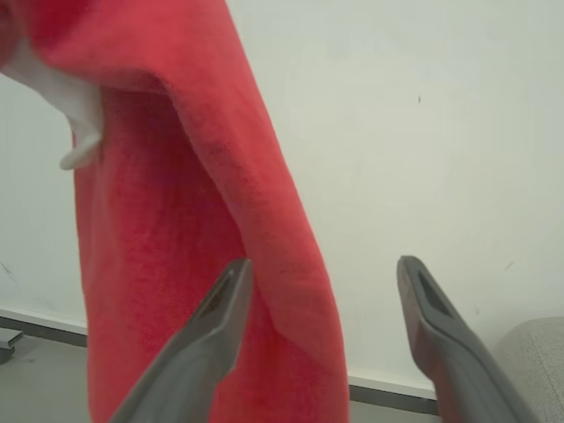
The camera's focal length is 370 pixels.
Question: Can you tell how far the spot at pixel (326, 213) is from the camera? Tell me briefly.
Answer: The z-distance from the camera to the spot at pixel (326, 213) is 0.598 meters.

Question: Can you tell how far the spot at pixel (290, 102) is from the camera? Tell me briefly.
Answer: The z-distance from the camera to the spot at pixel (290, 102) is 0.572 meters.

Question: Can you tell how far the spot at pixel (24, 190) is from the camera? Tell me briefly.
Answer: The z-distance from the camera to the spot at pixel (24, 190) is 0.784 meters.

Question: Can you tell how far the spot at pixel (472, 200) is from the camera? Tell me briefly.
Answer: The z-distance from the camera to the spot at pixel (472, 200) is 0.515 meters.

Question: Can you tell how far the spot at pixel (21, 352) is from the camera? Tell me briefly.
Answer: The z-distance from the camera to the spot at pixel (21, 352) is 0.863 meters.

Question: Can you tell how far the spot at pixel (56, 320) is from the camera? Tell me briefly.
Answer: The z-distance from the camera to the spot at pixel (56, 320) is 0.863 meters.

